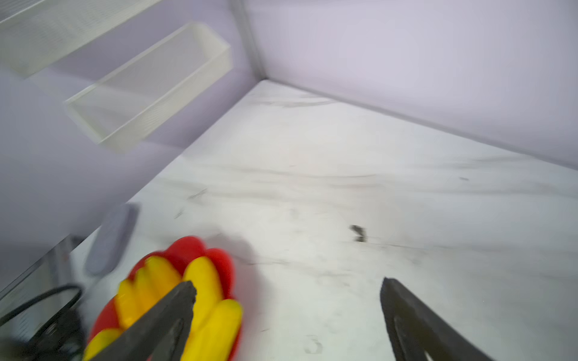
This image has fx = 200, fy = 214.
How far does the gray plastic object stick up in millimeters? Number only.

33

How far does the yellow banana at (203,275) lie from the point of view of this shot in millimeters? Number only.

316

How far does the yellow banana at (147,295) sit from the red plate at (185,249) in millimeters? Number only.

80

